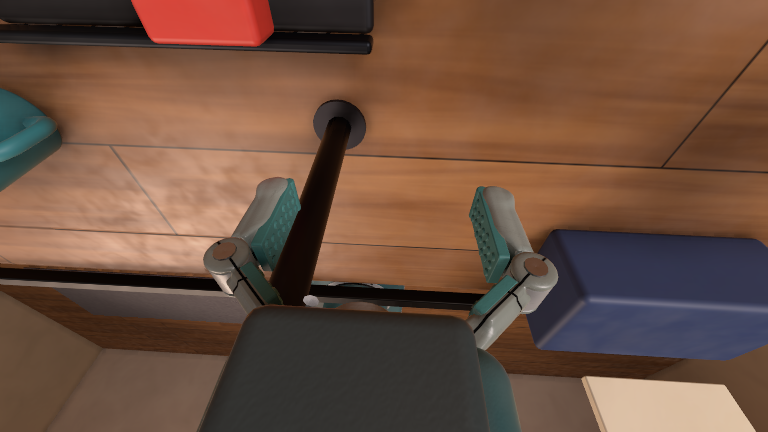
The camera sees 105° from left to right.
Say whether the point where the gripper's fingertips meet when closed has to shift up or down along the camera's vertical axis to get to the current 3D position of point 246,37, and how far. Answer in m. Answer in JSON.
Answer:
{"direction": "up", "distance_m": 0.083}

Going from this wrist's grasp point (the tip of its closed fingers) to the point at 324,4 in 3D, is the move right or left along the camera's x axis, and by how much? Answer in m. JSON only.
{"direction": "left", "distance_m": 0.036}

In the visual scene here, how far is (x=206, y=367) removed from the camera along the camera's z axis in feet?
11.46

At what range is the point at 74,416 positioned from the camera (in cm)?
314.1

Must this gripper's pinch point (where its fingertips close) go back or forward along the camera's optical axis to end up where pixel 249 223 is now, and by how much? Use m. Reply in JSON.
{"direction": "back", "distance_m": 0.023}

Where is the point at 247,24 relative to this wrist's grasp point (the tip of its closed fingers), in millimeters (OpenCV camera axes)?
(-68, -87, 27)

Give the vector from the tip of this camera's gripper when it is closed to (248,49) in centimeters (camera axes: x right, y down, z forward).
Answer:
(-8.5, -9.6, 6.5)

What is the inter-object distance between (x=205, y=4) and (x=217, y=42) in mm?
16

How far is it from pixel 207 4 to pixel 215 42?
17 millimetres

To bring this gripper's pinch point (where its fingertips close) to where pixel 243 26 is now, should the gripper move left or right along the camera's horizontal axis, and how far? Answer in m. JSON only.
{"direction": "left", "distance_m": 0.070}

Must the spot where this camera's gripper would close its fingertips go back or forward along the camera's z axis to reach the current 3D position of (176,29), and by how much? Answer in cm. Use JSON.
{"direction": "forward", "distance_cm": 3.0}

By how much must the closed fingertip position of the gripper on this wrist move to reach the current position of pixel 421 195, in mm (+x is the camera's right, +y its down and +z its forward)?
(38, -12, 181)

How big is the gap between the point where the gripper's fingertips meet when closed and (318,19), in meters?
0.14

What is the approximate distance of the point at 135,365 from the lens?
349.7 cm

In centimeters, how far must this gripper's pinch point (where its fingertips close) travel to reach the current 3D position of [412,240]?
23.9

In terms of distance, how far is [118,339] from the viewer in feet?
11.08

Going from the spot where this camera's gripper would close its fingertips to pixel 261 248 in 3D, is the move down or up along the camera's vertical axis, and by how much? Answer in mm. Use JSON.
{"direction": "down", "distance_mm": 19}

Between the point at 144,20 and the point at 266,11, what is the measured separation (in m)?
0.06

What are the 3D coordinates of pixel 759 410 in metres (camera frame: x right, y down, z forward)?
(2.932, 1.519, 2.310)

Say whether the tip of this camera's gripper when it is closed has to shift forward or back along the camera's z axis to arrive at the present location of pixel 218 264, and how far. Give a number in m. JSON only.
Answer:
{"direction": "back", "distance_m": 0.035}
